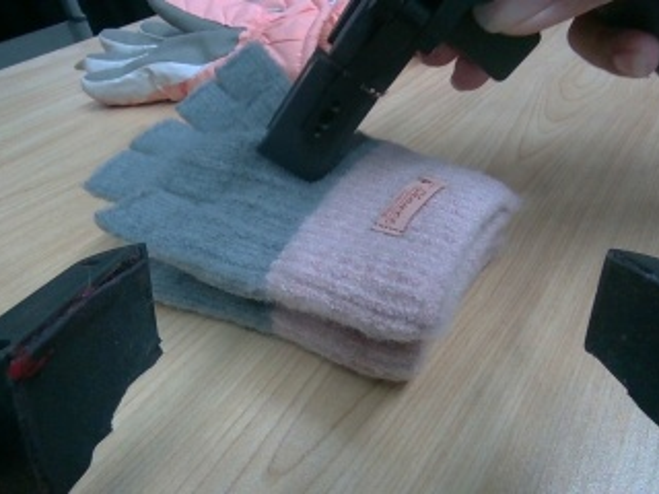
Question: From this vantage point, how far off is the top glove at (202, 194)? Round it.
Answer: 0.16 m

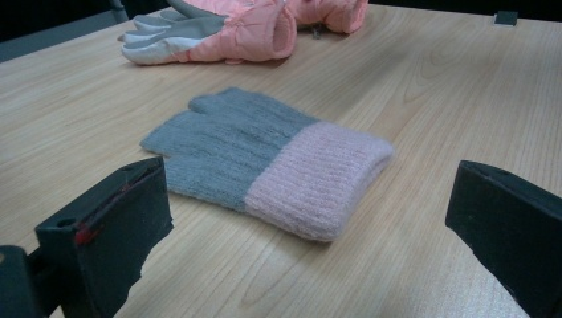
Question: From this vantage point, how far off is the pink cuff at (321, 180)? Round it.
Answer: 0.14 m

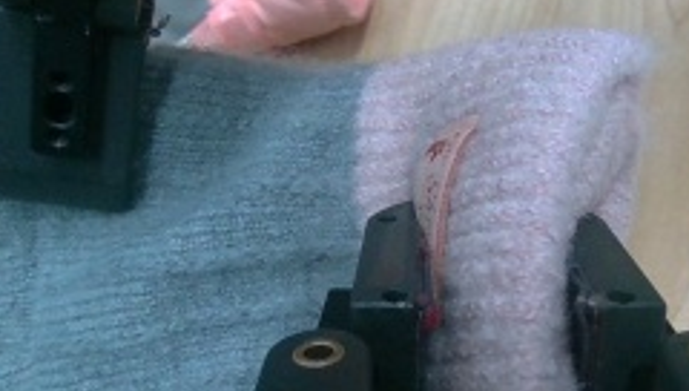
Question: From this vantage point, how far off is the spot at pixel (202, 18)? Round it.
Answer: 0.28 m

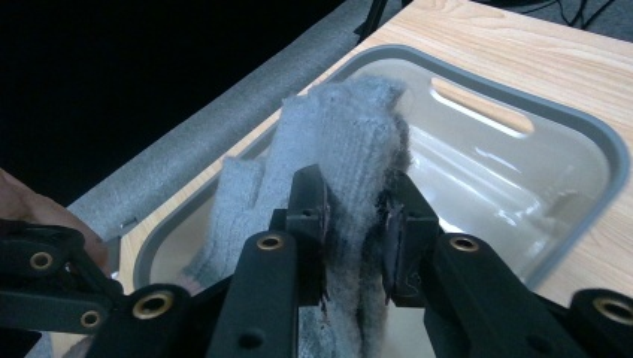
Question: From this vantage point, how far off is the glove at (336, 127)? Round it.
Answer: 0.10 m

